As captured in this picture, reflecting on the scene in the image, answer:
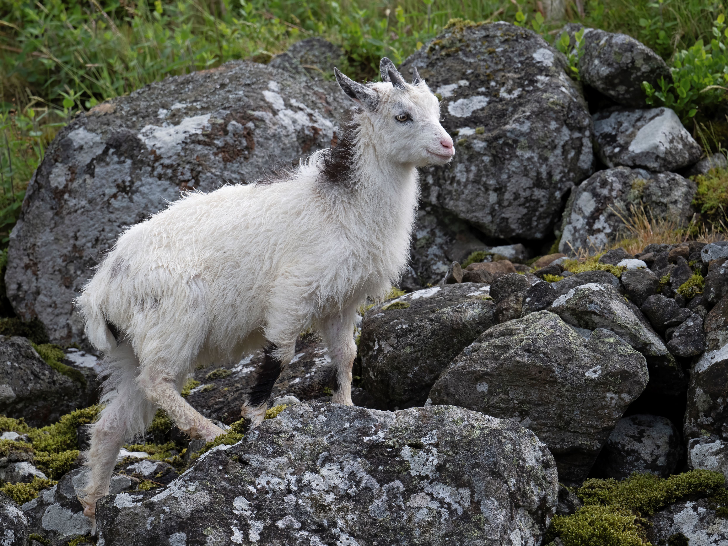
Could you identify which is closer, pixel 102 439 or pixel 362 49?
pixel 102 439

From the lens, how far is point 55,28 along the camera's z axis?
27.3 m

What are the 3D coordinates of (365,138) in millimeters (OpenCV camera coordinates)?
(16, -1204, 12258)

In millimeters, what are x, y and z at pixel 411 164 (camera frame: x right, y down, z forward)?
(431, -978, 12304)

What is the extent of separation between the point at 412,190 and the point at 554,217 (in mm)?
6823

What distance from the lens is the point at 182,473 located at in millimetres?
10634

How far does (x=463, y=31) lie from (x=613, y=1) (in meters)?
3.94

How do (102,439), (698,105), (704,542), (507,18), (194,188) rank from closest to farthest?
(704,542), (102,439), (194,188), (698,105), (507,18)

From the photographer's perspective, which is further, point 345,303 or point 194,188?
point 194,188

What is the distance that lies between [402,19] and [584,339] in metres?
13.6

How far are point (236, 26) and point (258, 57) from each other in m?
2.67

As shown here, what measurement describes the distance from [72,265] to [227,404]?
4.27 m

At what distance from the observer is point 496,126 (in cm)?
1909

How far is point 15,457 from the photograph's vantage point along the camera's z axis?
13.0 m

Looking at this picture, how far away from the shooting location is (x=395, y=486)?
29.7ft

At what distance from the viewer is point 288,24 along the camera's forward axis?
86.7ft

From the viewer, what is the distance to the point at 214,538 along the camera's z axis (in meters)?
8.32

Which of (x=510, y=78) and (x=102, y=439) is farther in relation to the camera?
(x=510, y=78)

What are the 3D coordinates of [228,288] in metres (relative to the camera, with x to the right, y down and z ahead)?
(-1.15, 0.13, 11.57)

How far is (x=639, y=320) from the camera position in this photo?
12.0 m

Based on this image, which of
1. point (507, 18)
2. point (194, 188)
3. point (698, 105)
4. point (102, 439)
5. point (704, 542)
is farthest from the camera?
point (507, 18)

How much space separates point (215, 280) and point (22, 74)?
681 inches

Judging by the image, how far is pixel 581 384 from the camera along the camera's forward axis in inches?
419
